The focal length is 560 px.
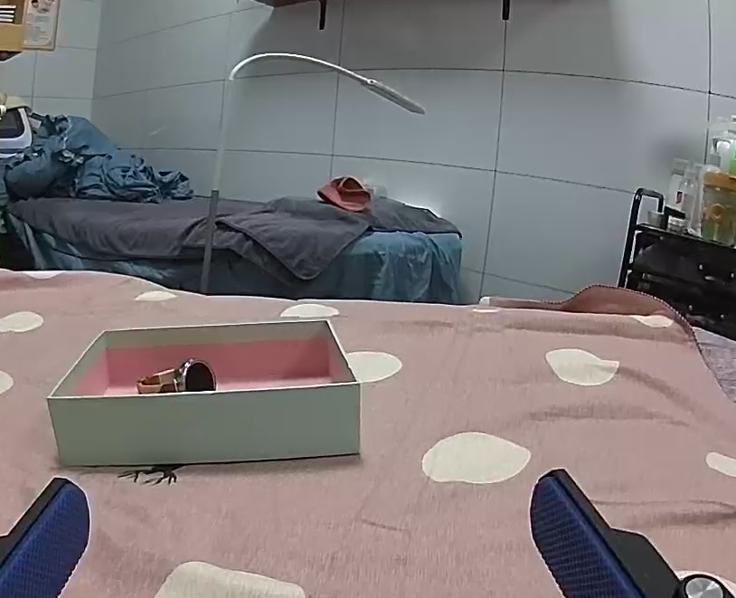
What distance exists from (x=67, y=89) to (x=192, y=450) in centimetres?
299.6

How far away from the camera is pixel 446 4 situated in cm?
152.7

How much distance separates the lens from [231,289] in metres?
1.139

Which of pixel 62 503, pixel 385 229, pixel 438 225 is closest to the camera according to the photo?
pixel 62 503

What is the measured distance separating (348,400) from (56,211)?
67.26 inches

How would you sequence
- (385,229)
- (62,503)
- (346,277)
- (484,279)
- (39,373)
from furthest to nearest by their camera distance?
(484,279) → (385,229) → (346,277) → (39,373) → (62,503)

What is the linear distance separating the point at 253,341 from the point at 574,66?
4.262 feet

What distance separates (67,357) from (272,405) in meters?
0.265

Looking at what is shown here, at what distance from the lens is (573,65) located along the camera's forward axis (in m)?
1.351

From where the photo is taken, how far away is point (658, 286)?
89.2cm

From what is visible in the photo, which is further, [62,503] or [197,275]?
[197,275]

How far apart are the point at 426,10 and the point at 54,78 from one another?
2.108 metres

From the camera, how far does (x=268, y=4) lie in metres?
1.862

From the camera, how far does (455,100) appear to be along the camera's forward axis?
1572mm

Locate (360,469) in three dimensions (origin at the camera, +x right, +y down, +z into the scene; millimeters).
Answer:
(-4, 102, 323)

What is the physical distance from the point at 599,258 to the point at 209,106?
164.1 centimetres

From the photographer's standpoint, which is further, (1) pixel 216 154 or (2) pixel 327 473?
(1) pixel 216 154

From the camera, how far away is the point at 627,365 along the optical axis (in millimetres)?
467

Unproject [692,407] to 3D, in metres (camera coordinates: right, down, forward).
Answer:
(0.274, 0.087, 0.402)

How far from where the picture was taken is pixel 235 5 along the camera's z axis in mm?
2008

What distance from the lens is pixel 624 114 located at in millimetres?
1303

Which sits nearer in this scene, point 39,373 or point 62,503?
point 62,503

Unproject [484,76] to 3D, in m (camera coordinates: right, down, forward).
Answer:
(0.347, -0.645, 1.505)
